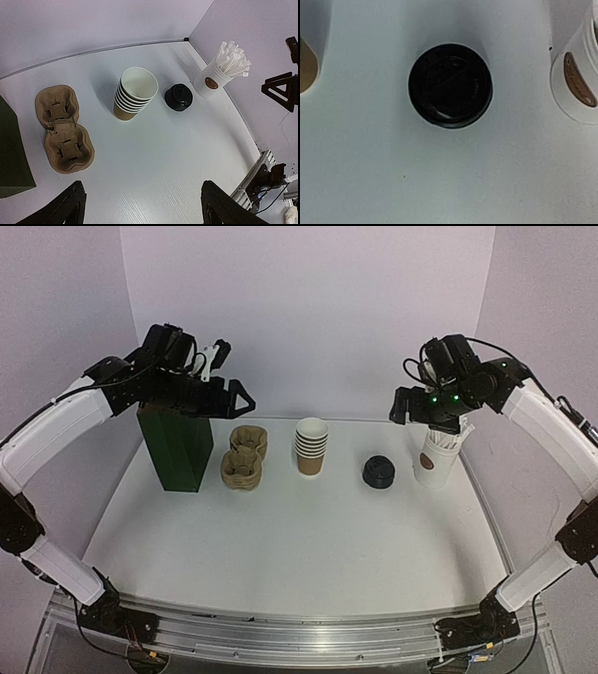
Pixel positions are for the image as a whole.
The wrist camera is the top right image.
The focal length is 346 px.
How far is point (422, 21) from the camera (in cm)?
43.6
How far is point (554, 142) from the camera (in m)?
0.366
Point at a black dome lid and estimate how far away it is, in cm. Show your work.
Position in the image: (450, 85)
Opposite edges: (450, 43), (450, 129)
Size in pixels = 129 - 43 = 86 px
Actual size ≈ 9.1 cm
Depth = focal length · actual size / size in pixels = 346 · 9.1 / 86 = 36.6 cm
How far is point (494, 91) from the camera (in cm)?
39.6
